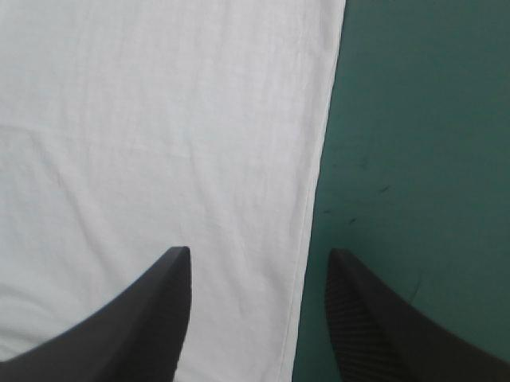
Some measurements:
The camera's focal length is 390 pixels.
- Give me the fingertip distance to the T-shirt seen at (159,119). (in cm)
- 23.5 centimetres.
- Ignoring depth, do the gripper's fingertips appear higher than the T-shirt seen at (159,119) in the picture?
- No.
